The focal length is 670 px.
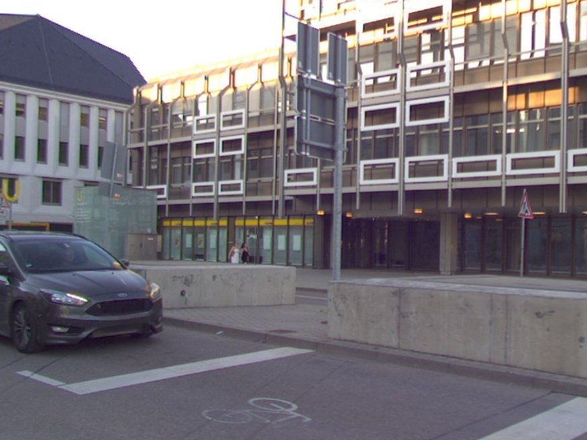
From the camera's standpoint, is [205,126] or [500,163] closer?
[500,163]

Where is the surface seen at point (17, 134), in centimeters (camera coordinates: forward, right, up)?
(5496, -2126, 649)

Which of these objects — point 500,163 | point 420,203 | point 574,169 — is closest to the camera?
point 574,169

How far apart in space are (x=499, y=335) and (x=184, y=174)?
146 feet

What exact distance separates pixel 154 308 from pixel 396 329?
3201 millimetres

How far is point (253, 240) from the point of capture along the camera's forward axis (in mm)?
41804

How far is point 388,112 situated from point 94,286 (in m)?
25.1

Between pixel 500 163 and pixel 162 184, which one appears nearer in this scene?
pixel 500 163

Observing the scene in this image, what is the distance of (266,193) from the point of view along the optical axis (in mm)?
41093

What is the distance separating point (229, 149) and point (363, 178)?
1402cm

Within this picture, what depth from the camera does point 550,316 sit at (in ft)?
21.5

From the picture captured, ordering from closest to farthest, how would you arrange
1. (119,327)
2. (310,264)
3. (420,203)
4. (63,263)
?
(119,327), (63,263), (420,203), (310,264)

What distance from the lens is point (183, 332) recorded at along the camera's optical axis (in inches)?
398

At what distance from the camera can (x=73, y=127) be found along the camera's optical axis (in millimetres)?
57745

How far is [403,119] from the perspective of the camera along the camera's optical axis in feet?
98.8

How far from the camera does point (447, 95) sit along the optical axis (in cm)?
2947

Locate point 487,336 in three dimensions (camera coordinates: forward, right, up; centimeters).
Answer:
(704, 208, -122)

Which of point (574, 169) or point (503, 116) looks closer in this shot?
point (574, 169)

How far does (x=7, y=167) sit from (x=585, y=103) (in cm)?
4377

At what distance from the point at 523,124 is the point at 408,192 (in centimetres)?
603

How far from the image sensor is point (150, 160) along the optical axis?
162 feet

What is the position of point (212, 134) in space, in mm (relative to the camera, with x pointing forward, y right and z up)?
(43227, -4983, 5222)

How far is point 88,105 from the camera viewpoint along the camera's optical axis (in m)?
58.5
